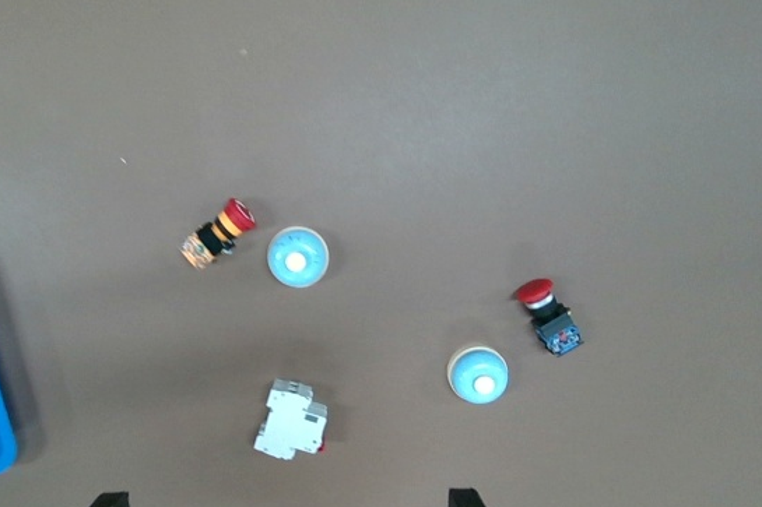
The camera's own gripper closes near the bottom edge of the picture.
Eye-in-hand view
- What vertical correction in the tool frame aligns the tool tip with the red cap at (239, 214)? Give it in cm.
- The gripper should go 10.5 centimeters up.
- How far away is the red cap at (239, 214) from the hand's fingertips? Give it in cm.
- Looks like 41.4 centimeters.
